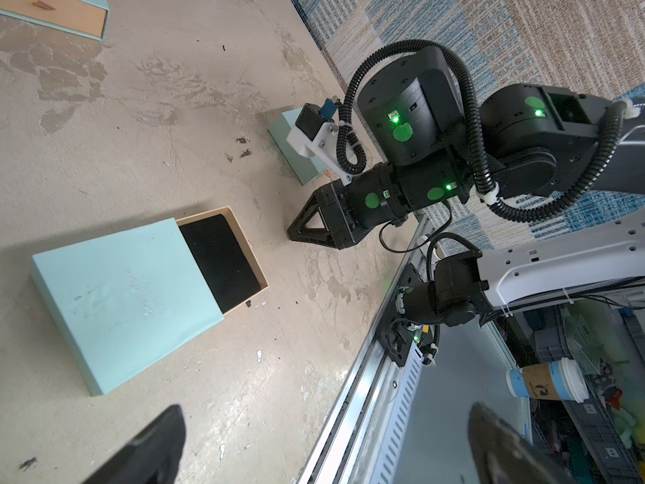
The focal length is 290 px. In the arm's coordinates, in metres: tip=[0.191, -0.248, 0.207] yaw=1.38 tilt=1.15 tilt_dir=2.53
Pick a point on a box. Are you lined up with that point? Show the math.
Box: at (79, 17)
Spot straight below the gripper: (157, 421)
Offset right in the picture ≈ -0.151 m
Offset up in the picture ≈ 0.295 m
Picture right, in the arm's axes = (cos(yaw), sin(yaw)) = (cos(1.38), sin(1.38)) = (0.190, 0.982)
Picture up, in the arm's axes = (-sin(yaw), cos(yaw)) = (-0.982, 0.190)
Move = offset right × picture right + offset up × picture up = -0.151 × (0.190, 0.982) + 0.295 × (-0.982, 0.190) = (-0.318, -0.092) m
Goal = tip + move = (0.191, -0.248) + (-0.318, -0.092) = (-0.127, -0.340) m
Distance to move = √((-0.318)² + (-0.092)²) = 0.331 m
Lined up (within 0.02 m)? 0.331 ≥ 0.02, so no
